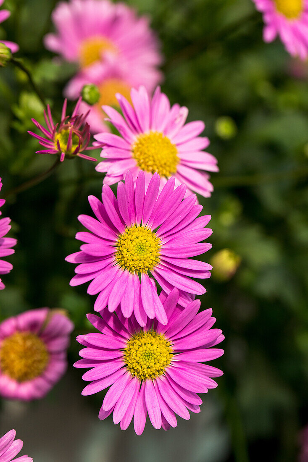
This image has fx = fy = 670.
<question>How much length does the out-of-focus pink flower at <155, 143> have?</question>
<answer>around 1.1in</answer>
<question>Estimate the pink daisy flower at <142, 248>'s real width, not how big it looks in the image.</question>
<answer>around 1.2in</answer>
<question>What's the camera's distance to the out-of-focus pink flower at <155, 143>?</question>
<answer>around 5.7in</answer>
